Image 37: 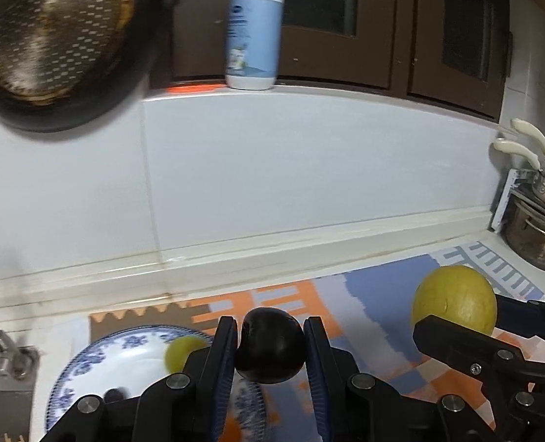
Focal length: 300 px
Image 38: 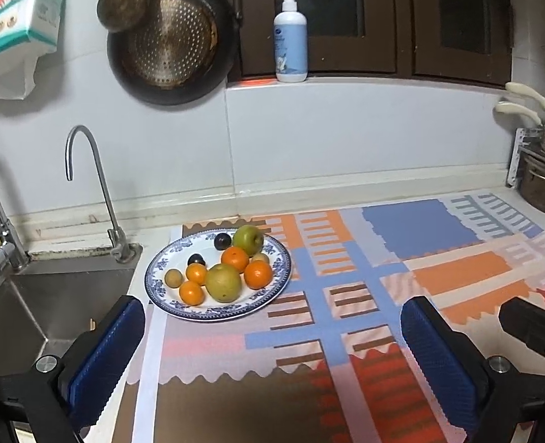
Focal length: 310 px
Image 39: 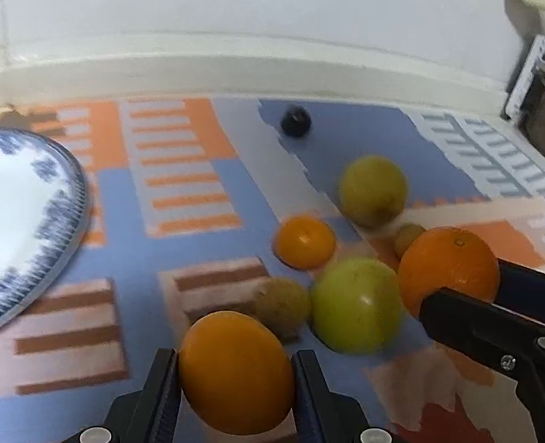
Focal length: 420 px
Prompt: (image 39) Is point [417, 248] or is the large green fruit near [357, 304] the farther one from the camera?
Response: The large green fruit near [357, 304].

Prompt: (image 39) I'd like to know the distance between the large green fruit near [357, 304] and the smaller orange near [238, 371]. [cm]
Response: 9.7 centimeters.

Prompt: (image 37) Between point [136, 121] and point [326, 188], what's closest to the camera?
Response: Point [136, 121].

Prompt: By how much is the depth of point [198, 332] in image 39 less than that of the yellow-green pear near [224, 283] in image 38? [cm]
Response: 27.8 centimeters.

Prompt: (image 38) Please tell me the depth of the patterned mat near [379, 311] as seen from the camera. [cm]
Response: 37.5 centimeters.

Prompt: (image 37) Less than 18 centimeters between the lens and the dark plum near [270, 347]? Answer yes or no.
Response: Yes.

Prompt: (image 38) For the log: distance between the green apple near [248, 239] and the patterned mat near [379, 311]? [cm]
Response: 21.9 centimeters.

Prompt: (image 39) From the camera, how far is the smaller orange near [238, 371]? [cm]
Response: 10.2 centimeters.

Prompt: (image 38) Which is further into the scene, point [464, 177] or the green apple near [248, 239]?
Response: Point [464, 177].

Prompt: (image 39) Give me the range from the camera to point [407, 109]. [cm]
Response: 49.6 centimeters.

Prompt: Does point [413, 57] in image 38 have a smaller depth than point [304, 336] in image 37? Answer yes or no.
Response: No.

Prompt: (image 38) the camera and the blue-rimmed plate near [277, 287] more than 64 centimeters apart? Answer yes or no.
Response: No.

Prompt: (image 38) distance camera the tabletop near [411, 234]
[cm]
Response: 52.3 centimeters.

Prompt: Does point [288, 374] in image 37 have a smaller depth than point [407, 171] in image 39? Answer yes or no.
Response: Yes.

